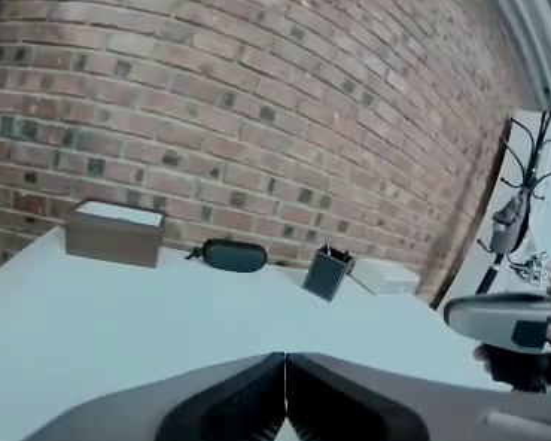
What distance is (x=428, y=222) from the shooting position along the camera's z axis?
0.927m

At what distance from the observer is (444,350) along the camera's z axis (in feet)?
1.465

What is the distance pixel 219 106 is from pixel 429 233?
1036mm

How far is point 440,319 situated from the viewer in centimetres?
63.9

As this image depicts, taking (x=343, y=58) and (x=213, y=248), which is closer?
(x=213, y=248)

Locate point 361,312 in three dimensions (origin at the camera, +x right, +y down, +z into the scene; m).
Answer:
(0.229, 0.243, 0.545)

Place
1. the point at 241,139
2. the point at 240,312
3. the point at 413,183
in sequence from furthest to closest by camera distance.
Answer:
the point at 413,183
the point at 241,139
the point at 240,312

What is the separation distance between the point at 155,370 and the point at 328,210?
616 mm

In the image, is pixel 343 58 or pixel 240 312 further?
pixel 343 58

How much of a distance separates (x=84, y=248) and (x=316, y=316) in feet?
1.697

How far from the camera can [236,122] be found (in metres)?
0.536

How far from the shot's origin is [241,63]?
49.4cm

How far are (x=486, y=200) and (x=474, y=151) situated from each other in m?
0.431

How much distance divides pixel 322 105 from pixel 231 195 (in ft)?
1.169

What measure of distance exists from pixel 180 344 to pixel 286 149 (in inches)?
20.29

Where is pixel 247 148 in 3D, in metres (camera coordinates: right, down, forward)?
(-0.070, -0.185, 0.566)

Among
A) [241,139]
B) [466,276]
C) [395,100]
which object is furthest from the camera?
[466,276]

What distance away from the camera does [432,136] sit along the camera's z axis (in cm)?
77.4

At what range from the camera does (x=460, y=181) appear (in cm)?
93.4

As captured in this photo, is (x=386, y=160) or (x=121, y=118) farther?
(x=386, y=160)

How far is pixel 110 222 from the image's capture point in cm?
39.0

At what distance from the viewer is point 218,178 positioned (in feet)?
1.844

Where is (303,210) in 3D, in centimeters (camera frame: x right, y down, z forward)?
(8.3, -3.0, 67.5)
